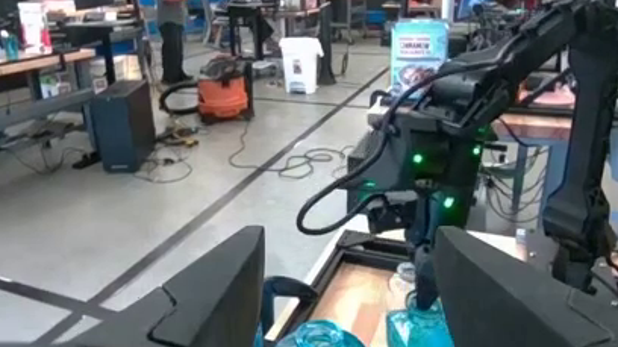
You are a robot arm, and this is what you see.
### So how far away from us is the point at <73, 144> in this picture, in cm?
Depth: 390.4 cm.

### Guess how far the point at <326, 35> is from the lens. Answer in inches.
About 224.5 in from the camera.

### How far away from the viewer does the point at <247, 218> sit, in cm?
It's about 291.1 cm away.

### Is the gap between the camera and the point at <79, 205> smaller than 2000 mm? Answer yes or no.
No

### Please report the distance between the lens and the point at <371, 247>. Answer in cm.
I'd estimate 89.4 cm.

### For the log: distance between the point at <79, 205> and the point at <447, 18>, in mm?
Roughly 2658 mm in a straight line.

